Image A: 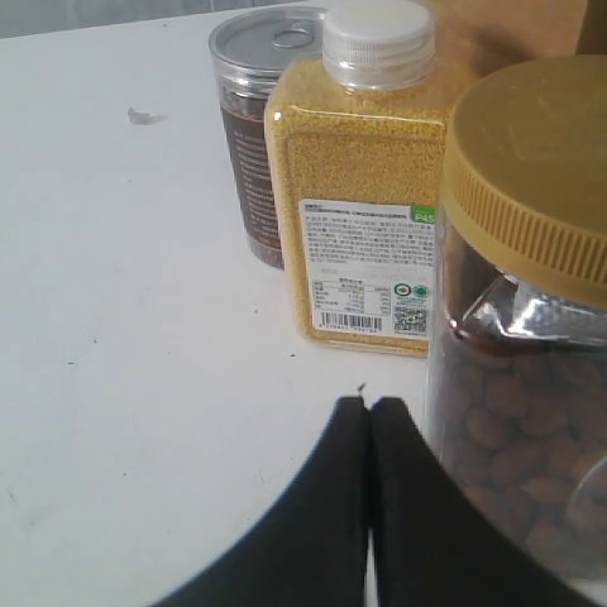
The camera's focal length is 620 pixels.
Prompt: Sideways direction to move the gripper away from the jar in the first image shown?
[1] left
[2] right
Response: [1]

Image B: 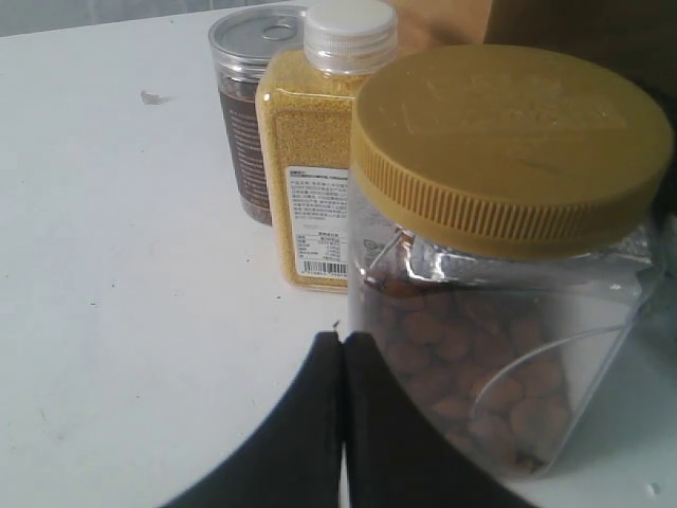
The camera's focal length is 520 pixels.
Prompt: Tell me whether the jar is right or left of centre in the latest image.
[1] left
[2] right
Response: [2]

